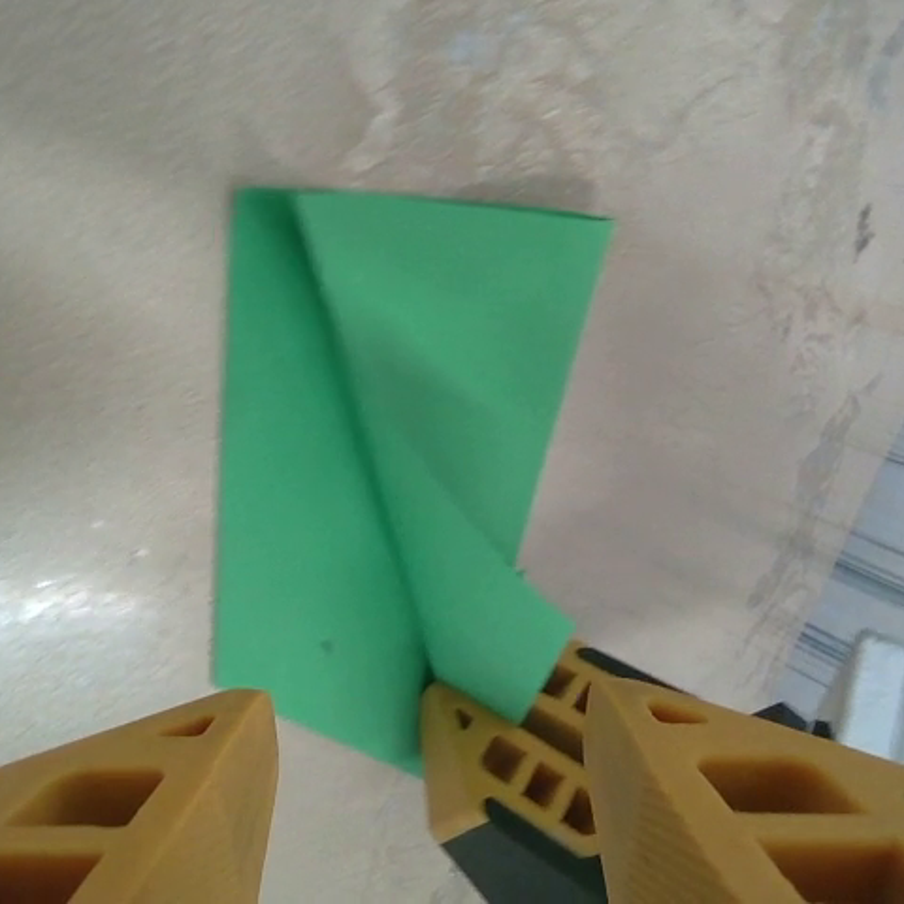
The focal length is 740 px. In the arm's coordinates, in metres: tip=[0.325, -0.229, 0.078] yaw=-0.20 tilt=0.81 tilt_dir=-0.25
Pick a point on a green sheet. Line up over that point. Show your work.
Green sheet: pixel (407, 328)
Going straight down, the gripper lands at: (177, 526)
Error right in the image ≈ 0.054 m
Error up in the image ≈ 0.025 m
Image right, in the arm's axes = (cos(yaw), sin(yaw)) = (cos(-0.20), sin(-0.20)) = (0.980, -0.199)
Image up, in the arm's axes = (-sin(yaw), cos(yaw)) = (0.199, 0.980)
Move = error right × image right + error up × image up = 0.054 × (0.980, -0.199) + 0.025 × (0.199, 0.980) = (0.058, 0.014) m
Goal = tip + move = (0.325, -0.229) + (0.058, 0.014) = (0.383, -0.215) m
Distance to move = √(0.058² + 0.014²) = 0.060 m
Lined up before the move (within 0.02 m)? 0.060 ≥ 0.02, so no
